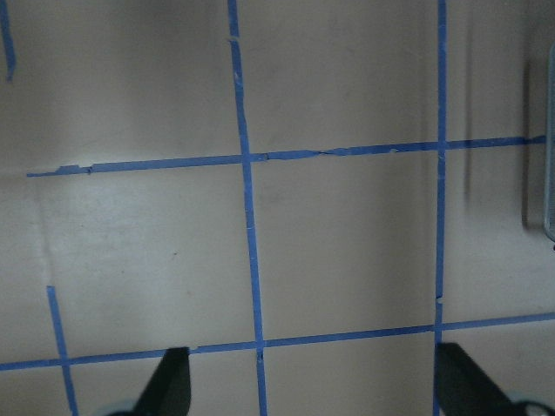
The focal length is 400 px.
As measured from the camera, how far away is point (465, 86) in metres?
0.48

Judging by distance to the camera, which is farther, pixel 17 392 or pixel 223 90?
pixel 17 392

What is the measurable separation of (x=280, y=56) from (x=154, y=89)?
0.15m

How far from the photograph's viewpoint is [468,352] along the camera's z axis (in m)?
0.55

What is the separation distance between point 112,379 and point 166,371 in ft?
1.54

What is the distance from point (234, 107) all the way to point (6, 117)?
257 mm

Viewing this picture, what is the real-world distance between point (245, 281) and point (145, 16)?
32.9 cm

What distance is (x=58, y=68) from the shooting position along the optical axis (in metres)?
0.45

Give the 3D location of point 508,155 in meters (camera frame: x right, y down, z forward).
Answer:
(0.287, -0.066, 0.495)

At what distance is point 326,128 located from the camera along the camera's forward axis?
47.7 cm

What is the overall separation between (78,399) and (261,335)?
0.25 meters

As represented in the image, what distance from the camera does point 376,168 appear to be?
490 mm

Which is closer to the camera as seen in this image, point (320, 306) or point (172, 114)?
point (172, 114)

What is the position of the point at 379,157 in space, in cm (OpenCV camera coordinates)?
(12.4, -6.1, 48.8)

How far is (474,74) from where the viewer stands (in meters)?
0.47

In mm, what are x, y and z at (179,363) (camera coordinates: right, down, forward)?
(-32, 51, 133)

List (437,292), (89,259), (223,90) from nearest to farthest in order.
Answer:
(223,90) < (89,259) < (437,292)

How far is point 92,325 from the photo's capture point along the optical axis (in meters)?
0.51

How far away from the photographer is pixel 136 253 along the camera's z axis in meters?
0.49

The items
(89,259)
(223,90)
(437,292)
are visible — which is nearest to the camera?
(223,90)

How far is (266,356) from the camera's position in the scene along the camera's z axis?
0.53 metres

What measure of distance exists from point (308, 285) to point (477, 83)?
322mm

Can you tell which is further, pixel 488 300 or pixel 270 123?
pixel 488 300
